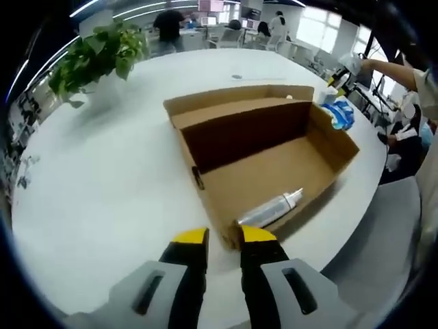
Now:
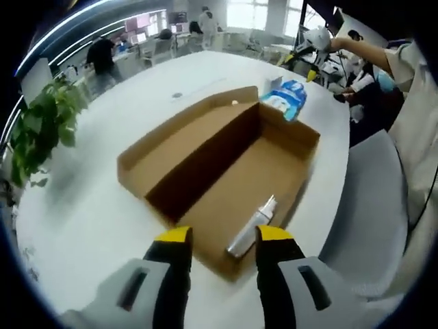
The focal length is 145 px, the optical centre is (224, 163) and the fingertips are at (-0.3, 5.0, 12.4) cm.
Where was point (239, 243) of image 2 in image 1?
[252, 220]
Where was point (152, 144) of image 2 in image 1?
[203, 103]
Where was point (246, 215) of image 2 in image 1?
[269, 197]
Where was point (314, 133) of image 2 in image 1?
[354, 146]
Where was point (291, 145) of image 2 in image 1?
[329, 153]
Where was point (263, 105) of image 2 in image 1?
[315, 106]
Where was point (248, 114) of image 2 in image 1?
[299, 111]
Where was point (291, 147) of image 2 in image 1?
[327, 156]
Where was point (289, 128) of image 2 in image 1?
[334, 135]
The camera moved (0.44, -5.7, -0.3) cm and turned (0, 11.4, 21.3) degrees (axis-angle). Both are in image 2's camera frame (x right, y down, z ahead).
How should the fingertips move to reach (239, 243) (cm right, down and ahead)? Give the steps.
Same point in image 1: (252, 220)
Lens distortion: too large to triangulate
Depth ~ 18.8 cm
Right of the camera ~ 2.3 cm
Down from the camera ~ 11.8 cm
Offset = (right, down, depth) - fingertips = (2.3, 11.8, 18.8) - (-0.3, 5.0, 12.4) = (2.6, 6.8, 6.4) cm
Would the fingertips close on that exact spot? no
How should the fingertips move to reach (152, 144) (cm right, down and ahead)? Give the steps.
Same point in image 1: (203, 103)
Lens distortion: too large to triangulate
Depth ~ 30.2 cm
Right of the camera ~ -16.5 cm
Down from the camera ~ -4.2 cm
Offset = (right, down, depth) - fingertips = (-16.5, -4.2, 30.2) - (-0.3, 5.0, 12.4) = (-16.2, -9.2, 17.8) cm
Would the fingertips close on that exact spot? no
